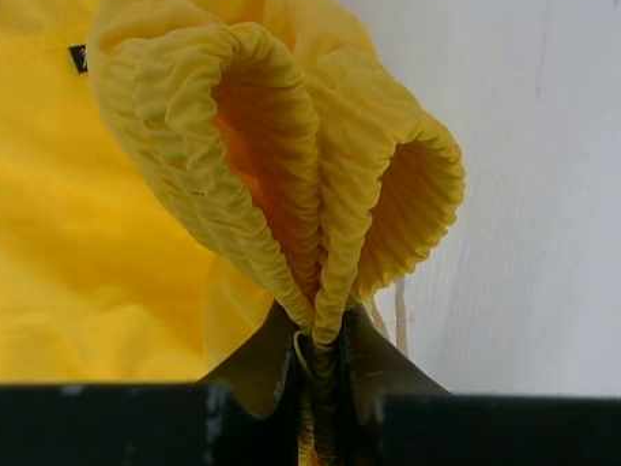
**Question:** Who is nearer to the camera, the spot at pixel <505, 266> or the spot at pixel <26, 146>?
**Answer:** spot at pixel <26, 146>

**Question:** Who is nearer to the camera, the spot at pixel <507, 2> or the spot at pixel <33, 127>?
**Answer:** spot at pixel <33, 127>

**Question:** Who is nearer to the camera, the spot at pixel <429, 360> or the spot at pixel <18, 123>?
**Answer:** spot at pixel <18, 123>

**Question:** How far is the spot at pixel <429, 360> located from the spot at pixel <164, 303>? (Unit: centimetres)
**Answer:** 21.2

